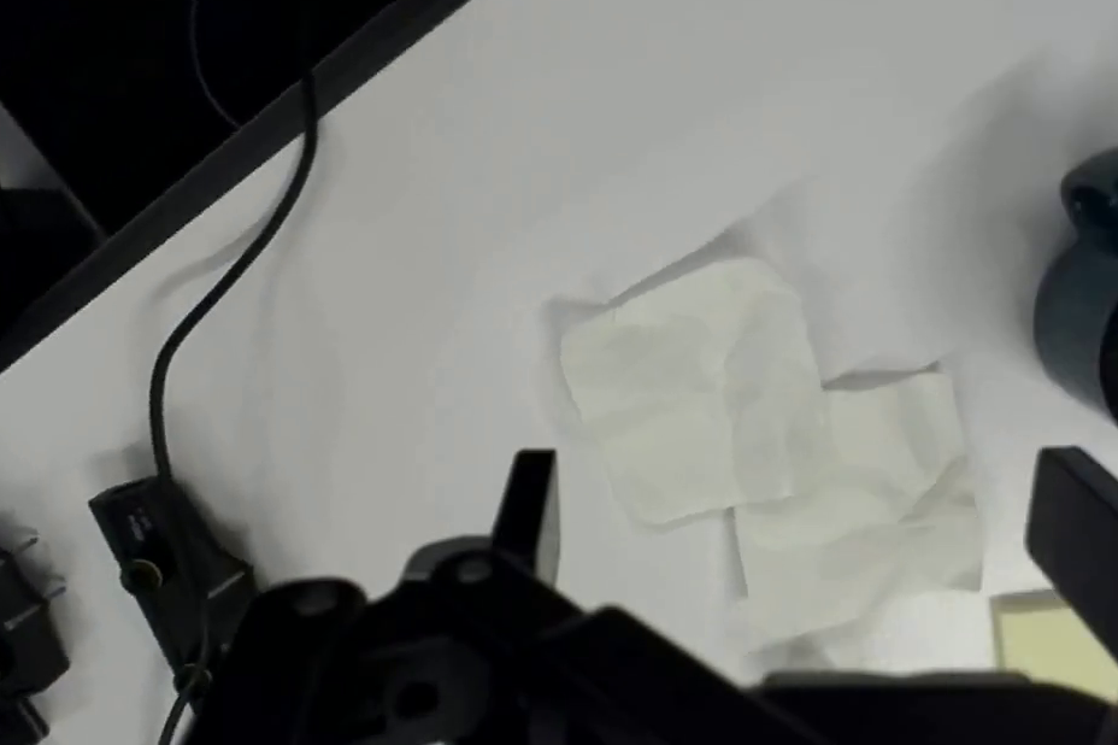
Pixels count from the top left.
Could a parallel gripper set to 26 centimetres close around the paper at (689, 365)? Yes
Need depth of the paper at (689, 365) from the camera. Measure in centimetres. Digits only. 43.3
